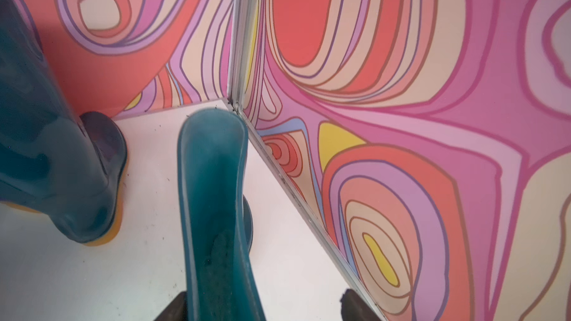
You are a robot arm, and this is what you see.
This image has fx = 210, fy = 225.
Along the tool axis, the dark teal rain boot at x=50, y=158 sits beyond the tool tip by 136mm.
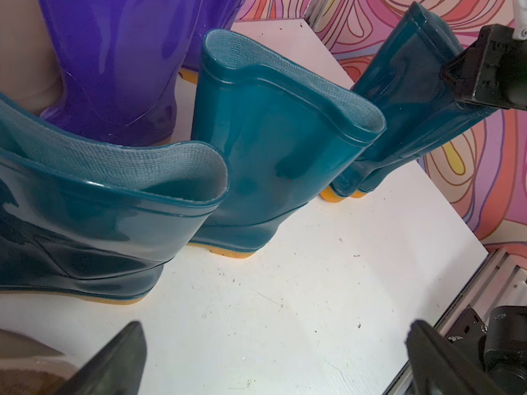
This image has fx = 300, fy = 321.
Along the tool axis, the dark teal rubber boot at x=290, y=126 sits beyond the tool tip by 183mm.
